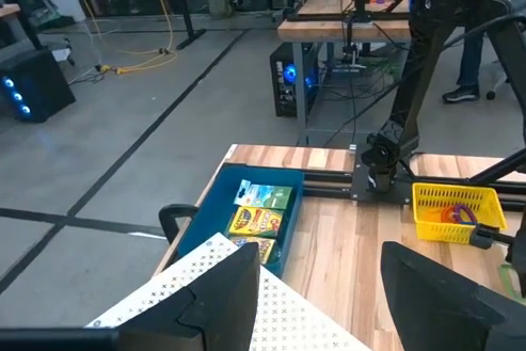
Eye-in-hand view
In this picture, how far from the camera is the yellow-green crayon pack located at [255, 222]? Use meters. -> roughly 0.689 m
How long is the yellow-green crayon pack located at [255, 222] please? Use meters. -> roughly 0.098 m
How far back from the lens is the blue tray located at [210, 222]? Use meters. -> roughly 0.699 m
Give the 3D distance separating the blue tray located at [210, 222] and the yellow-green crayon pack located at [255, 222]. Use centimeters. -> roughly 9.2 cm
